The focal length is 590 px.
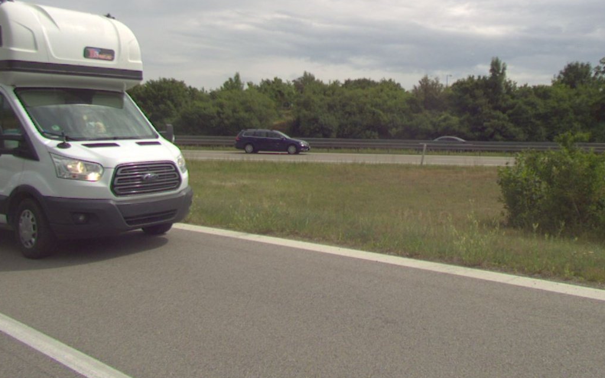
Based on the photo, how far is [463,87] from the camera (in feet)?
194

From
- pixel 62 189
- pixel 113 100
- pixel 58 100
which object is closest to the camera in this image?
pixel 62 189

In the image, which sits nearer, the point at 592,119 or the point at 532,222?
the point at 532,222

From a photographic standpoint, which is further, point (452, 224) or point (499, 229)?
point (452, 224)

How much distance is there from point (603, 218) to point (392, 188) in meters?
9.42

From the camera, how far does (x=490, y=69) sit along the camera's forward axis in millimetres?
58607

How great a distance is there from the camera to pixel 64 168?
7265mm

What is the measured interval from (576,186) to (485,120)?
44.6 metres

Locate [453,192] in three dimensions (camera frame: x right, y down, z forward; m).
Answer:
(5.47, 0.12, 21.14)

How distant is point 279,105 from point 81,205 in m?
67.0

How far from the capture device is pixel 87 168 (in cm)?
712

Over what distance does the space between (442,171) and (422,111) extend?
35.6m

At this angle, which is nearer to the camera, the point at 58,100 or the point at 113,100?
the point at 58,100

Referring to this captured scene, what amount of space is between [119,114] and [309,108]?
172 feet

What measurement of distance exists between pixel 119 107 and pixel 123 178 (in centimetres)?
175

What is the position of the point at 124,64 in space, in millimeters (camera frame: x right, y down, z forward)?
(-2664, -1817, 8857)

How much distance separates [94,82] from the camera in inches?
333

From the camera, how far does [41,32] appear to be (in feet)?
25.6

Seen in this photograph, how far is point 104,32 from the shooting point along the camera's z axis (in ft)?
28.5

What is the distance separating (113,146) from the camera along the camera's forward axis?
7.65 m

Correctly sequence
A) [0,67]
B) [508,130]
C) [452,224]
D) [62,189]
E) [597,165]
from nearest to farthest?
[62,189] → [0,67] → [597,165] → [452,224] → [508,130]

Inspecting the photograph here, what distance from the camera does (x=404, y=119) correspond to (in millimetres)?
58841

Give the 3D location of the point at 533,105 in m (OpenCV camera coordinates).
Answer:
(22.95, -8.03, 56.88)
